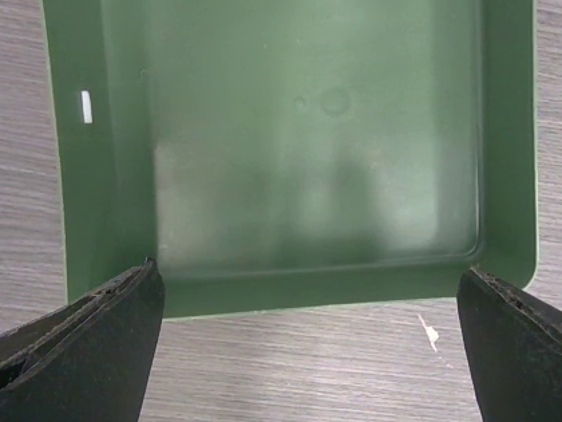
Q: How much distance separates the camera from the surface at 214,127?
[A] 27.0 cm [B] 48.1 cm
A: A
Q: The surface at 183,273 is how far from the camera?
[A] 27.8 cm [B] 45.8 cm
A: A
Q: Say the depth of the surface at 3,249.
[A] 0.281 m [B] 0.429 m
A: A
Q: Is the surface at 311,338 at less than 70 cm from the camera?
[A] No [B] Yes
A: B
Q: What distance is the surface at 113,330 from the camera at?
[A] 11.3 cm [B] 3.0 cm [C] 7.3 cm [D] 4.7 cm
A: A
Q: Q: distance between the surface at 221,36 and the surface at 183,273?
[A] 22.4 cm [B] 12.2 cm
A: B
